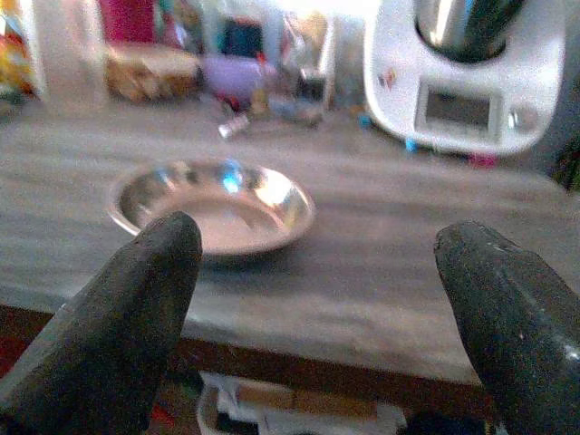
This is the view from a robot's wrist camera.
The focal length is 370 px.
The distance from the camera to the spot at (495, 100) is 52.1 centimetres.
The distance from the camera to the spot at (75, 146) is 39.1 centimetres.
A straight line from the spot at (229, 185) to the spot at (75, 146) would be 20.4 centimetres long.
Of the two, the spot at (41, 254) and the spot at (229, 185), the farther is the spot at (229, 185).
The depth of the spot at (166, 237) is 8.2 centimetres.
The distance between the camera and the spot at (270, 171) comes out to 29.6 centimetres.
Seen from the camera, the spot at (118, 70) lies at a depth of 53.9 centimetres.
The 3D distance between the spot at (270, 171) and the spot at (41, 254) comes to 16.5 centimetres.
